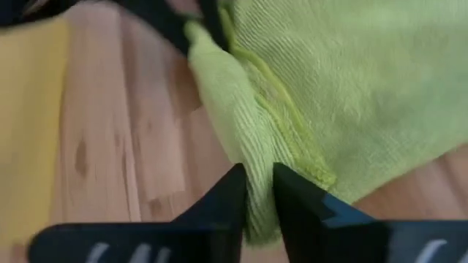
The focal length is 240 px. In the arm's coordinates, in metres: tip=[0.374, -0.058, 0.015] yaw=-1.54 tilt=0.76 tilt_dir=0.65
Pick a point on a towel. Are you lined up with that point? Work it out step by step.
Towel: pixel (351, 88)
Spot straight below the gripper: (260, 172)
Error right in the picture ≈ 0.041 m
Error up in the picture ≈ 0.042 m
Picture right, in the arm's axes = (cos(yaw), sin(yaw)) = (cos(-1.54), sin(-1.54)) = (0.031, -1.000)
Picture up, in the arm's axes = (-sin(yaw), cos(yaw)) = (1.000, 0.031)
Move = error right × picture right + error up × picture up = 0.041 × (0.031, -1.000) + 0.042 × (1.000, 0.031) = (0.043, -0.040) m
Target = tip + move = (0.374, -0.058) + (0.043, -0.040) = (0.417, -0.098) m
Distance to move = √(0.043² + (-0.040)²) = 0.059 m
Lined up (within 0.02 m)? 0.059 ≥ 0.02, so no
